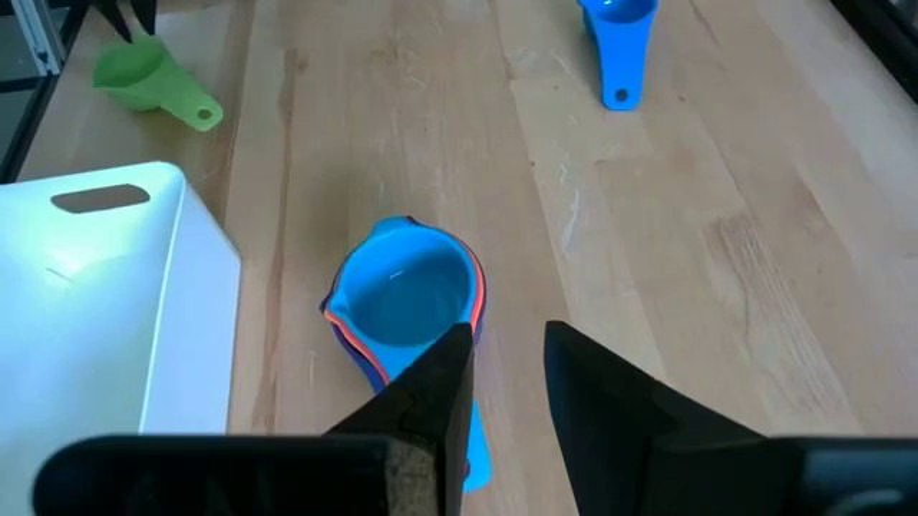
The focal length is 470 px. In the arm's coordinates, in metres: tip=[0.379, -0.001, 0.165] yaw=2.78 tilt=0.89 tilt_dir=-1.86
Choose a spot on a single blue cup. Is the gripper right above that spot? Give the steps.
Single blue cup: at (617, 36)
Going straight down, the gripper lands at: (509, 450)
Offset right in the image ≈ 0.104 m
Offset up in the image ≈ 0.309 m
Image right, in the arm's axes = (cos(yaw), sin(yaw)) = (cos(2.78), sin(2.78)) = (-0.935, 0.354)
Image up, in the arm's axes = (-sin(yaw), cos(yaw)) = (-0.354, -0.935)
Move = offset right × image right + offset up × image up = 0.104 × (-0.935, 0.354) + 0.309 × (-0.354, -0.935) = (-0.207, -0.252) m
Target = tip + move = (0.379, -0.001) + (-0.207, -0.252) = (0.172, -0.253) m
Length of the move = √((-0.207)² + (-0.252)²) = 0.326 m
Lined up (within 0.02 m)? 0.326 ≥ 0.02, so no
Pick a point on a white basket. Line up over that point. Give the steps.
White basket: at (86, 288)
Going straight down, the gripper lands at: (509, 450)
Offset right in the image ≈ -0.291 m
Offset up in the image ≈ 0.108 m
Image right, in the arm's axes = (cos(yaw), sin(yaw)) = (cos(2.78), sin(2.78)) = (-0.935, 0.354)
Image up, in the arm's axes = (-sin(yaw), cos(yaw)) = (-0.354, -0.935)
Move = offset right × image right + offset up × image up = -0.291 × (-0.935, 0.354) + 0.108 × (-0.354, -0.935) = (0.234, -0.204) m
Target = tip + move = (0.379, -0.001) + (0.234, -0.204) = (0.613, -0.205) m
Length of the move = √(0.234² + (-0.204)²) = 0.310 m
Already lined up (within 0.02 m)? 0.310 ≥ 0.02, so no
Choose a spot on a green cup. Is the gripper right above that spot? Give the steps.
Green cup: at (145, 78)
Going straight down, the gripper lands at: (509, 450)
Offset right in the image ≈ -0.291 m
Offset up in the image ≈ 0.291 m
Image right, in the arm's axes = (cos(yaw), sin(yaw)) = (cos(2.78), sin(2.78)) = (-0.935, 0.354)
Image up, in the arm's axes = (-sin(yaw), cos(yaw)) = (-0.354, -0.935)
Move = offset right × image right + offset up × image up = -0.291 × (-0.935, 0.354) + 0.291 × (-0.354, -0.935) = (0.169, -0.375) m
Target = tip + move = (0.379, -0.001) + (0.169, -0.375) = (0.548, -0.376) m
Length of the move = √(0.169² + (-0.375)²) = 0.411 m
Lined up (within 0.02 m)? 0.411 ≥ 0.02, so no
